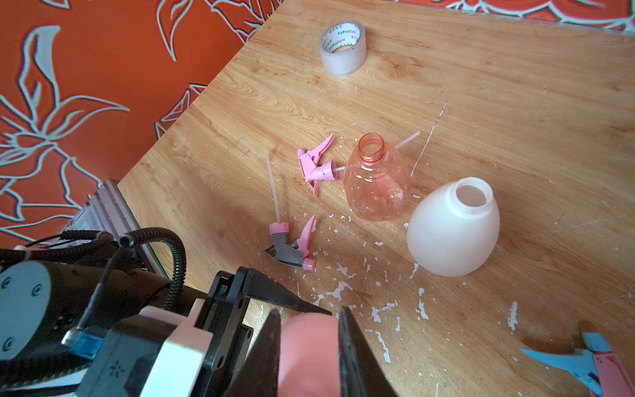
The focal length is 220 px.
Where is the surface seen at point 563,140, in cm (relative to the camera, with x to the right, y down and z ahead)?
(33.5, -6.6, 29.3)

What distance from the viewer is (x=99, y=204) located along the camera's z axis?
54.5 centimetres

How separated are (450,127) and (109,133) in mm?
736

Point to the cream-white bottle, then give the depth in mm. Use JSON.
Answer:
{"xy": [453, 227], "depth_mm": 183}

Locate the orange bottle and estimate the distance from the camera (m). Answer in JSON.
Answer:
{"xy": [375, 182], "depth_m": 0.244}

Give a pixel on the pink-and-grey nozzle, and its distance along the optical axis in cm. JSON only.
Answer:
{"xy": [292, 251], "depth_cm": 33.2}

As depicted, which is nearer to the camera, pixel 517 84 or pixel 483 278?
pixel 483 278

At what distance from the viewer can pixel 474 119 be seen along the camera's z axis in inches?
13.43

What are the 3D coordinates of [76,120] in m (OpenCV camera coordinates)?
(-0.516, -0.149, 0.488)

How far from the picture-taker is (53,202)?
523mm

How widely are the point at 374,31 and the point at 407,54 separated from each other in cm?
10.5

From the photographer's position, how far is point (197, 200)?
451mm

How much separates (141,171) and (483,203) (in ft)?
2.187

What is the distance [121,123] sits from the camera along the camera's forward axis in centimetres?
54.7

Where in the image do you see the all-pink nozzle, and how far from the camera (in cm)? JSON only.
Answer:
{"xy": [312, 163], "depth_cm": 37.9}

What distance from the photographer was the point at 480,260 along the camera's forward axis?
0.214 metres

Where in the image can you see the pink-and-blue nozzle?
(580, 364)

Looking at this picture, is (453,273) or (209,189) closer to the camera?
(453,273)

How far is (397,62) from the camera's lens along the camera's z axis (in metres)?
0.430

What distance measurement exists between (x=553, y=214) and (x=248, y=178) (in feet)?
1.468

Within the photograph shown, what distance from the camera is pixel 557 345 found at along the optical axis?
226mm
